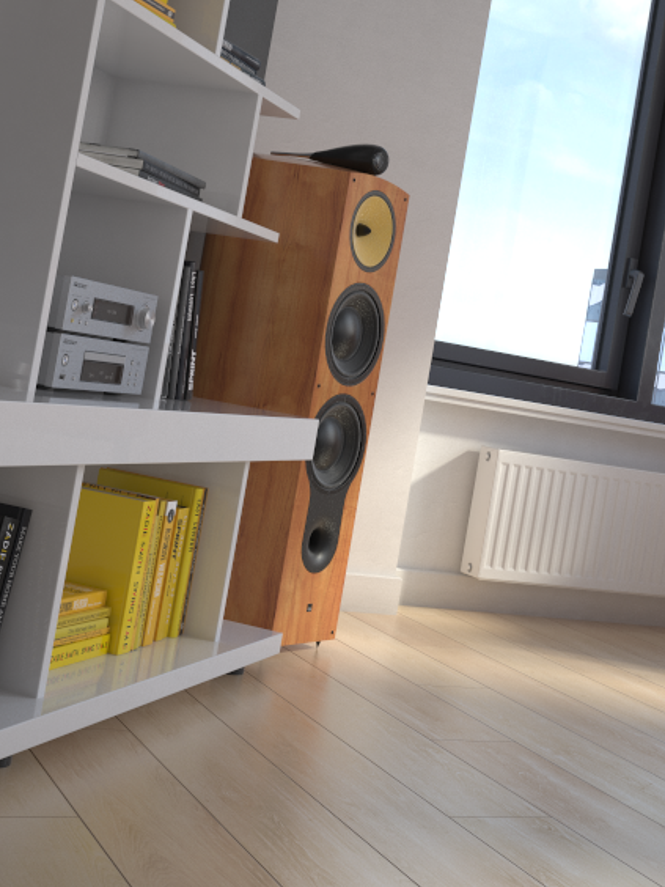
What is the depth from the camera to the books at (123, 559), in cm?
237.2
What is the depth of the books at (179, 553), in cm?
254.0
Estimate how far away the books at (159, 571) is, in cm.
243.4
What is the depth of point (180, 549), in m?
2.555
